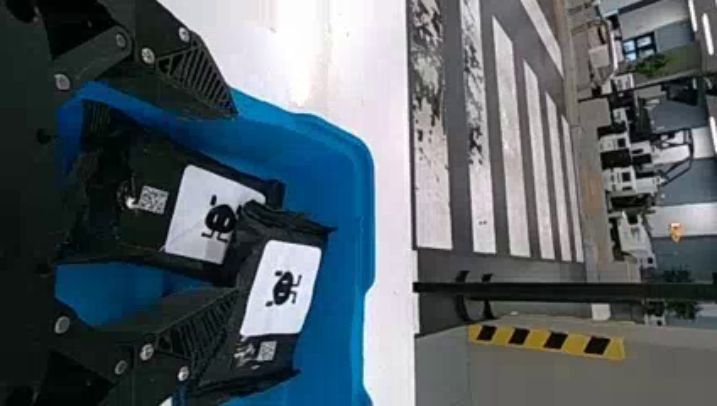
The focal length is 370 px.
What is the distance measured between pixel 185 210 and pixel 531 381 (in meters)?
2.245

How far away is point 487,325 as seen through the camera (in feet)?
7.289

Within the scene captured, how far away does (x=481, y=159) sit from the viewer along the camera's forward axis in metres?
2.781

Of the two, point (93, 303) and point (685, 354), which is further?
point (685, 354)

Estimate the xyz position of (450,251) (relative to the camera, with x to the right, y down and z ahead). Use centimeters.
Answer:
(52.1, 29.7, 219.5)

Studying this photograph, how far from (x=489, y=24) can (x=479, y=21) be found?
0.278 meters

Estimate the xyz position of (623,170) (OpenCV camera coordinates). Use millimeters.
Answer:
(5131, -624, 7189)

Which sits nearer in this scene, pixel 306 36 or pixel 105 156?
pixel 105 156

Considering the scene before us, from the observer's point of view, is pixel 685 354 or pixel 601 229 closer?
pixel 685 354

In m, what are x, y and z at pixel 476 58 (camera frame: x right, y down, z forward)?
(0.915, -1.166, 2.973)

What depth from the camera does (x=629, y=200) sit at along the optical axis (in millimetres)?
7101

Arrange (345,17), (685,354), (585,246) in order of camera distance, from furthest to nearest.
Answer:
(585,246), (685,354), (345,17)

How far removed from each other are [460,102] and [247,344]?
2.610m

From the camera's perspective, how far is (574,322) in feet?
7.473

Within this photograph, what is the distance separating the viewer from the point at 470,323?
89.56 inches

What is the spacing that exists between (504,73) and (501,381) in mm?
2788

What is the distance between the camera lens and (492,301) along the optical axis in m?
2.556

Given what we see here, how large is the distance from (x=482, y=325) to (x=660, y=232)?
21.744ft

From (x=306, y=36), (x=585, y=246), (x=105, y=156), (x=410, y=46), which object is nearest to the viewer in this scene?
(x=105, y=156)

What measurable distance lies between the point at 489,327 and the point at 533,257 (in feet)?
5.369

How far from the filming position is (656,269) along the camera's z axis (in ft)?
22.043

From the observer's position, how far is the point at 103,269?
0.734ft

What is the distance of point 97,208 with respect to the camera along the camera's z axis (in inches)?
7.74
